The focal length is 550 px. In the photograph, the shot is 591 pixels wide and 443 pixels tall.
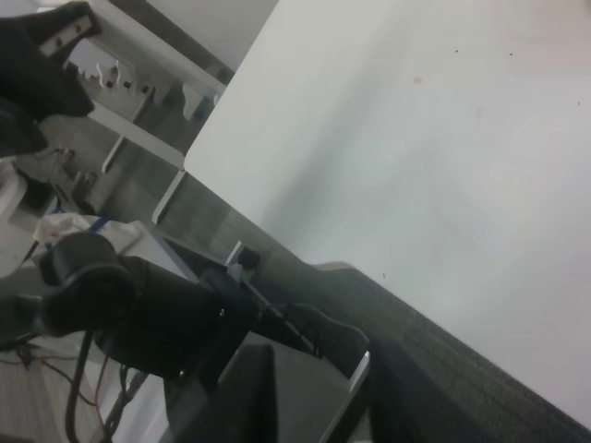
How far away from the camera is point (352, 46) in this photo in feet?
2.309

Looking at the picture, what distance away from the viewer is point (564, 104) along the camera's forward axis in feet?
1.436

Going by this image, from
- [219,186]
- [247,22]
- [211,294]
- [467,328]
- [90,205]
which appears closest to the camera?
[467,328]

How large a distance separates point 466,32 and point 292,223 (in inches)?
10.48

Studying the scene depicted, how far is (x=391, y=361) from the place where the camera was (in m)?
0.105

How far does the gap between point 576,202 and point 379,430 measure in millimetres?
341

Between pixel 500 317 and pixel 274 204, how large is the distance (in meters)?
0.335

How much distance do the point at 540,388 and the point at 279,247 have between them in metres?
0.339

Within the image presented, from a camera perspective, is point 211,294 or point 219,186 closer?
point 211,294

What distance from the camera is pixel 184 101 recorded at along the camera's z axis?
3.191 meters

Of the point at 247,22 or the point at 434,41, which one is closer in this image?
the point at 434,41

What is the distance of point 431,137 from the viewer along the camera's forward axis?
527 mm

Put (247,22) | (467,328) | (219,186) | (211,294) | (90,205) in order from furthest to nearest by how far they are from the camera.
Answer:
(90,205) > (247,22) > (219,186) > (211,294) > (467,328)

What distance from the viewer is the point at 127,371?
566mm

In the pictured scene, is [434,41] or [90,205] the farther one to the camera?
[90,205]

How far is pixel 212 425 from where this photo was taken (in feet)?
0.279

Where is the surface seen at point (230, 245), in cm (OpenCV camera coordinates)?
(-23.8, 7.8, 208.3)

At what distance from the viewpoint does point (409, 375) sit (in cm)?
9.7

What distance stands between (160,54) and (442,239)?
2.156 meters

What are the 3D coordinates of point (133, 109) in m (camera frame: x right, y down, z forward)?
(-0.993, -0.717, 3.465)

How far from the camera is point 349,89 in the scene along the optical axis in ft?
2.185

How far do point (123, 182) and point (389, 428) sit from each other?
130.72 inches

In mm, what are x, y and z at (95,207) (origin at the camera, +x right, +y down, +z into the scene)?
(-1201, -108, 3392)
